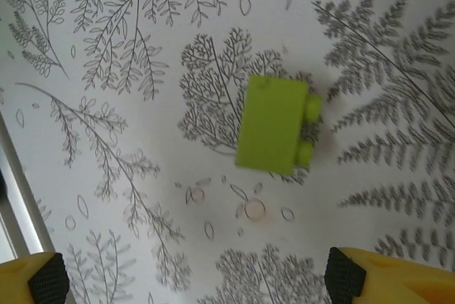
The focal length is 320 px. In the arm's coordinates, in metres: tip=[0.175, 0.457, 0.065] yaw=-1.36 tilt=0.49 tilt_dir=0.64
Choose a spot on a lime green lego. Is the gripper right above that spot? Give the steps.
Lime green lego: pixel (273, 126)
Spot straight below the gripper: (220, 222)
Offset right in the picture ≈ 0.023 m
Offset up in the picture ≈ 0.040 m
Picture right, in the arm's axes = (cos(yaw), sin(yaw)) = (cos(-1.36), sin(-1.36)) = (0.209, -0.978)
Picture up, in the arm's axes = (-sin(yaw), cos(yaw)) = (0.978, 0.209)
Move = offset right × picture right + offset up × picture up = 0.023 × (0.209, -0.978) + 0.040 × (0.978, 0.209) = (0.044, -0.014) m
Target = tip + move = (0.175, 0.457) + (0.044, -0.014) = (0.219, 0.443) m
Length of the move = √(0.044² + (-0.014)²) = 0.046 m
Lined up (within 0.02 m)? 0.046 ≥ 0.02, so no
